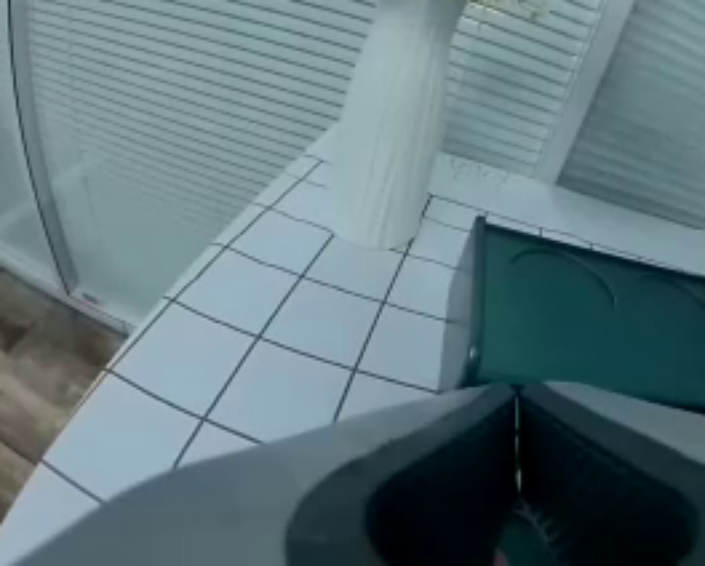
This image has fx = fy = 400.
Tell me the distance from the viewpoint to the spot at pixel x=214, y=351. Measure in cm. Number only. 28.4
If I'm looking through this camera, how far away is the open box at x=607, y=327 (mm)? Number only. 237
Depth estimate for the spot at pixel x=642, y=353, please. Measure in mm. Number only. 221
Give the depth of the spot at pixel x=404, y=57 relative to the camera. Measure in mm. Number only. 268
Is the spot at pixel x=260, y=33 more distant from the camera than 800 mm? no
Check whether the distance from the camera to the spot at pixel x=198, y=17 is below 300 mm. no
